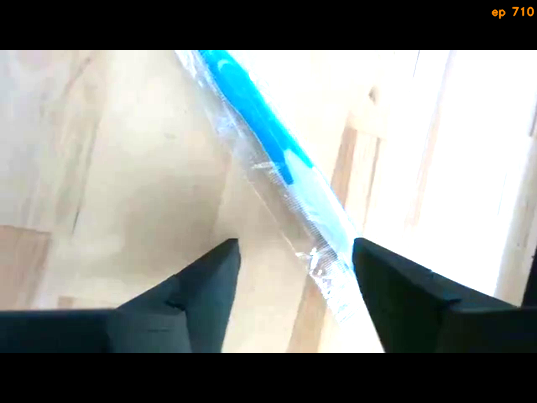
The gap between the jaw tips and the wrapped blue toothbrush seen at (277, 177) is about 3.0 centimeters.
